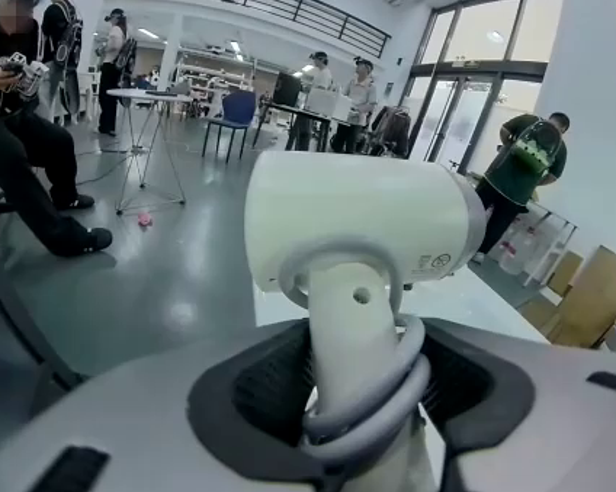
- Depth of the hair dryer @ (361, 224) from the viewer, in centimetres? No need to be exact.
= 9
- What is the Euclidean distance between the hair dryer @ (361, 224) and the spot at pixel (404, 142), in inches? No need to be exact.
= 183
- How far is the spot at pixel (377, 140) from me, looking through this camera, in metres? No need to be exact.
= 4.09
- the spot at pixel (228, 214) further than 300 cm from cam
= No.
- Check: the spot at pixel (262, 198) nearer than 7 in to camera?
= Yes.
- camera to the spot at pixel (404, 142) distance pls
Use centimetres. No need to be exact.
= 380
